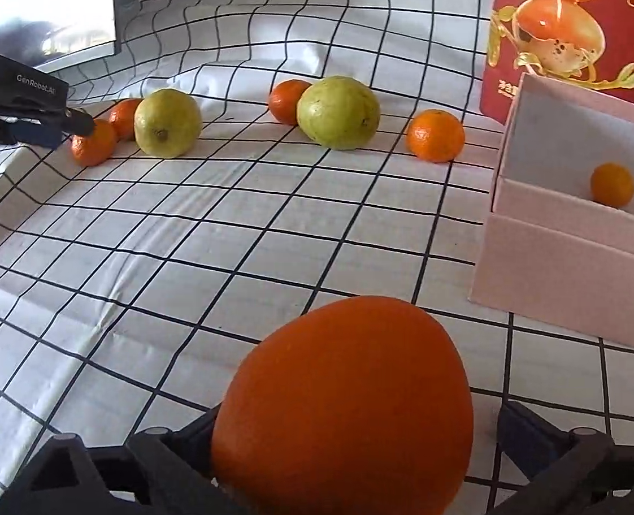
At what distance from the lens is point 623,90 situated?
245 mm

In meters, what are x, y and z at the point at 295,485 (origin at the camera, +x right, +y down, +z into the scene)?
(-0.006, 0.048, 0.080)

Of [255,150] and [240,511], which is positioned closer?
[240,511]

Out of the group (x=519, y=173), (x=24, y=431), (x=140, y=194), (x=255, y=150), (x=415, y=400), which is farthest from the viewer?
(x=255, y=150)

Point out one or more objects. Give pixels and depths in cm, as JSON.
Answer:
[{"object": "red printed bag", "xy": [629, 12], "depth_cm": 21.1}, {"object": "tangerine", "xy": [94, 143], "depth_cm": 34.8}, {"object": "large orange", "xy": [345, 414], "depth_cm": 8.4}, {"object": "pink box", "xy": [618, 289], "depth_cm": 14.5}, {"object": "black grid", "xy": [195, 244], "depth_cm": 24.5}, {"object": "guava", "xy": [167, 122], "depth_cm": 31.0}]

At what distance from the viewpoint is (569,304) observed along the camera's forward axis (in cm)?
16.3

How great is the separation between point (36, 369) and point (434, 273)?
21.7 centimetres

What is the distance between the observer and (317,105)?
295mm

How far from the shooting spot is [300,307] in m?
0.198

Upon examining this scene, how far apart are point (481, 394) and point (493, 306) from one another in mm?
49

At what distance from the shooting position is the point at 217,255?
0.236m

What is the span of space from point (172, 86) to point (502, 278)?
417 mm

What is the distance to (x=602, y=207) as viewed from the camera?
13.2 centimetres

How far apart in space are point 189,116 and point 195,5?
0.242 meters

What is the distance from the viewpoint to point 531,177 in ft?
0.882

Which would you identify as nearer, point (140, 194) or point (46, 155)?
point (140, 194)

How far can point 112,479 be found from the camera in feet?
0.246

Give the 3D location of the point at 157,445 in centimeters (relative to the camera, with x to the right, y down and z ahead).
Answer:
(-3.6, 3.9, 8.0)
